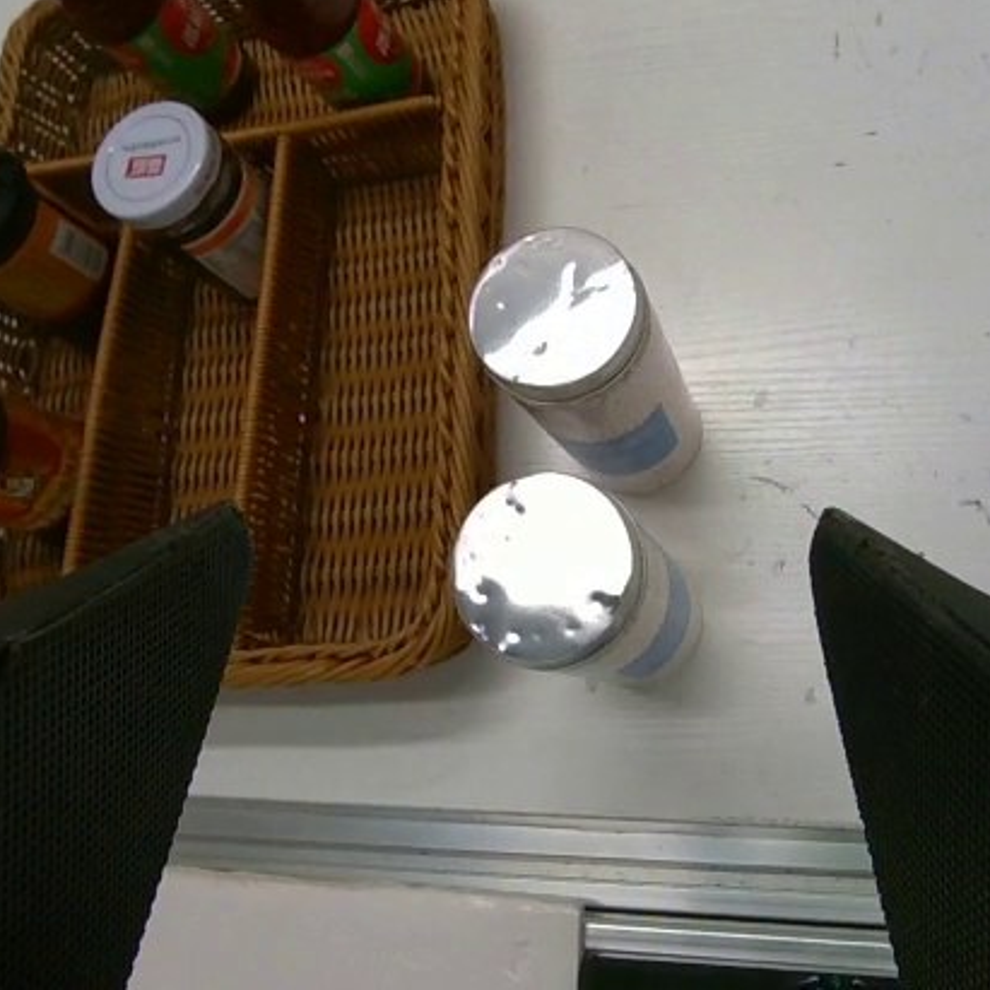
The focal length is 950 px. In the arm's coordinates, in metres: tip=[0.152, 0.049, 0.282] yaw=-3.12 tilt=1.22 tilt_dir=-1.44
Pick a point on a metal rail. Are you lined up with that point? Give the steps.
Metal rail: pixel (759, 846)
Going straight down, the gripper lands at: (728, 662)
Offset right in the image: about 0.009 m
Offset up in the image: about -0.072 m
Image right, in the arm's axes = (cos(yaw), sin(yaw)) = (cos(-3.12), sin(-3.12)) = (-1.000, -0.022)
Image up, in the arm's axes = (-sin(yaw), cos(yaw)) = (0.022, -1.000)
Move = offset right * image right + offset up * image up = 0.009 * (-1.000, -0.022) + (-0.072) * (0.022, -1.000) = (-0.011, 0.072) m
Target = tip + move = (0.152, 0.049) + (-0.011, 0.072) = (0.141, 0.121) m
Distance to move = sqrt((-0.011)^2 + 0.072^2) = 0.073 m
Lined up (within 0.02 m)? 0.073 >= 0.02, so no
